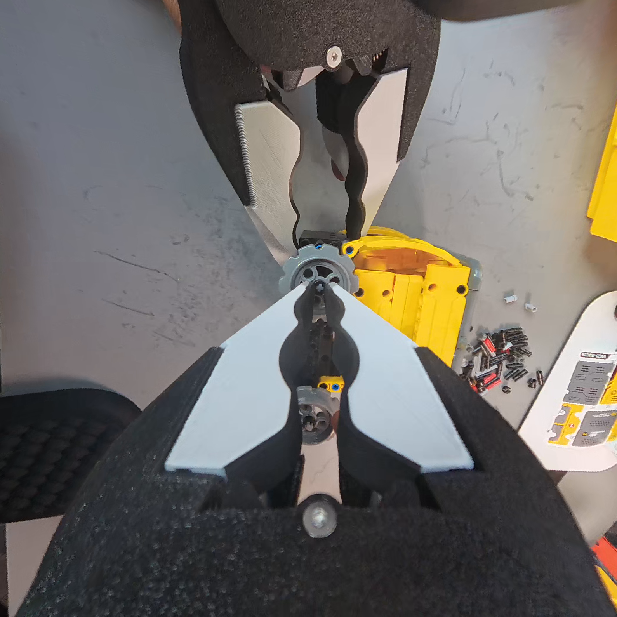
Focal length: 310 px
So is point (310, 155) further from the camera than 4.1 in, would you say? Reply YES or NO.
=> YES.
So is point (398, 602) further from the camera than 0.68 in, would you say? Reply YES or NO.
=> YES.
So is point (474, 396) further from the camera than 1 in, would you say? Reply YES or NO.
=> YES.
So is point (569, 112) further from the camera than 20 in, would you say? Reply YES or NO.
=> NO.
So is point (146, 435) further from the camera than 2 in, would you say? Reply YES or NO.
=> YES.
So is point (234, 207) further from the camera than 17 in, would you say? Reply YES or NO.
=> NO.
